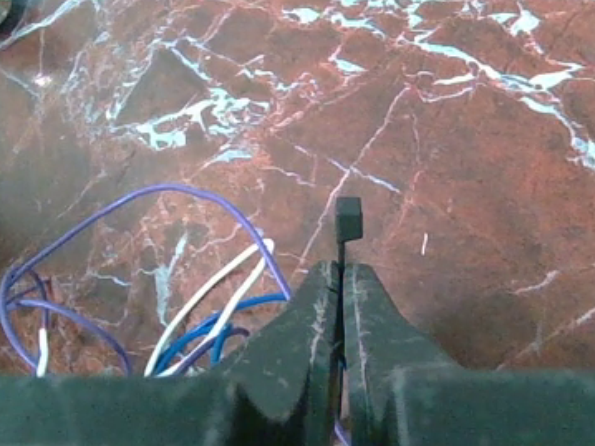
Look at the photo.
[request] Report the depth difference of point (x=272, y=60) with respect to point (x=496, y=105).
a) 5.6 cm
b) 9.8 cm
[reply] a
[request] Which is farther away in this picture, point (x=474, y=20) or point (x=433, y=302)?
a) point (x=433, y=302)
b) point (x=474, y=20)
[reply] b
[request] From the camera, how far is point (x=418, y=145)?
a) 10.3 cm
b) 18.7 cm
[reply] b
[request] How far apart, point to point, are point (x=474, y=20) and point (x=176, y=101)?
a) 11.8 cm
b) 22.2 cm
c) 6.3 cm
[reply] a
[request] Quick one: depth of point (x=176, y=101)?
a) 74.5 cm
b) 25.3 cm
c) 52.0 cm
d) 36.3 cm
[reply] b
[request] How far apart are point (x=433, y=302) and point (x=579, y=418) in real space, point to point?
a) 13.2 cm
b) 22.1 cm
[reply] a
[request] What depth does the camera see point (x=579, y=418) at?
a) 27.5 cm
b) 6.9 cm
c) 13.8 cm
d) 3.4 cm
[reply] d
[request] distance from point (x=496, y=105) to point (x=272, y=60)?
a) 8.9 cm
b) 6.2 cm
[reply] a
